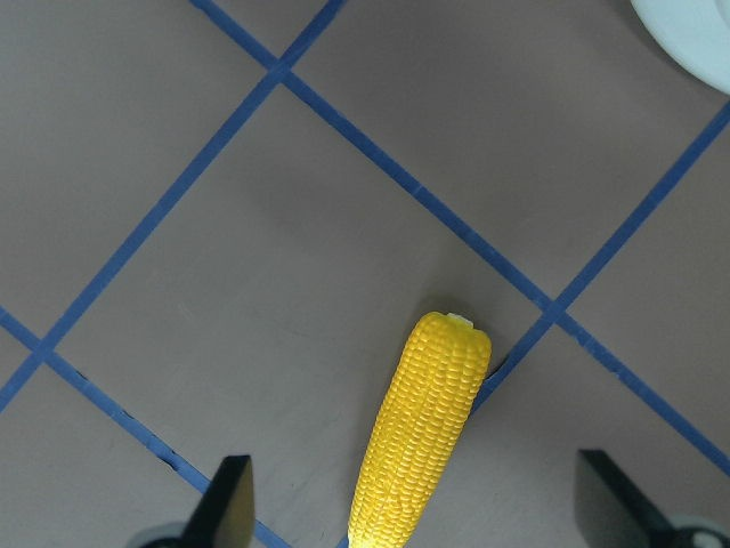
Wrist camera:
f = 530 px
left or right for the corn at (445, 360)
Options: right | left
right
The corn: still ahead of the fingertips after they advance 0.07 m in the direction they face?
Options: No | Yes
Yes
